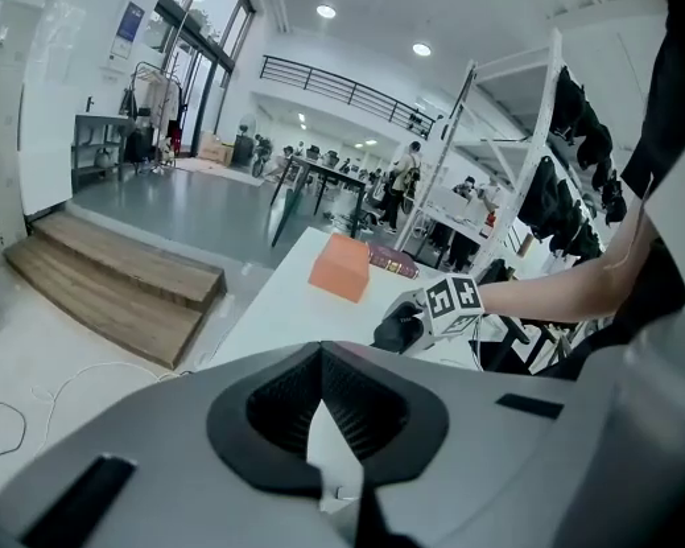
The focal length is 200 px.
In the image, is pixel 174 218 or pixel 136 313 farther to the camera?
pixel 174 218

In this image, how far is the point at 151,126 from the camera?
58.05 inches

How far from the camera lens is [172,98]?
148.9 centimetres

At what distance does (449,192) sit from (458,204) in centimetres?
19.4

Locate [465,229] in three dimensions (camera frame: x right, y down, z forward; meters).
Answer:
(0.548, -0.183, 0.814)

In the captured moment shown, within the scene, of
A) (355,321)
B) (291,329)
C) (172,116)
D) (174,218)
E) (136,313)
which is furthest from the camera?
(172,116)

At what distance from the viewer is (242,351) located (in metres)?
0.281

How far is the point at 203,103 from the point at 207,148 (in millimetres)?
1028

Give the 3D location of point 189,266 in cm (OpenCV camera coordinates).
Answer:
(-99.2, -2.4, 107.7)

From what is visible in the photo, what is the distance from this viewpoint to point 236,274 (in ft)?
4.230

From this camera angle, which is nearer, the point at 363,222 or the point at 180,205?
the point at 180,205

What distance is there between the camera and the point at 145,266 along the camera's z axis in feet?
2.888

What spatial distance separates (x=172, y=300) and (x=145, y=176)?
230.4 cm

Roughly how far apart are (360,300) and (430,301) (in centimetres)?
23.5

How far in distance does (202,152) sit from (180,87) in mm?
1973

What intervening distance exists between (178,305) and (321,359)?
125.2cm

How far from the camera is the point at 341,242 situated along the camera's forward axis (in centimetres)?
64.5

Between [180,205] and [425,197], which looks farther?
[180,205]

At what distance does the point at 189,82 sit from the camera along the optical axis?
1993mm

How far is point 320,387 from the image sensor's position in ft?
0.343

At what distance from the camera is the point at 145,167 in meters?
1.661

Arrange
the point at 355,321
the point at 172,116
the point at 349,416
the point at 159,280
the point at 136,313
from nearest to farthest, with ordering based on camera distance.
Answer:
the point at 349,416 → the point at 355,321 → the point at 136,313 → the point at 159,280 → the point at 172,116

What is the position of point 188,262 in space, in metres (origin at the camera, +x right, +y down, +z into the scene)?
(-1.023, -0.051, 1.095)
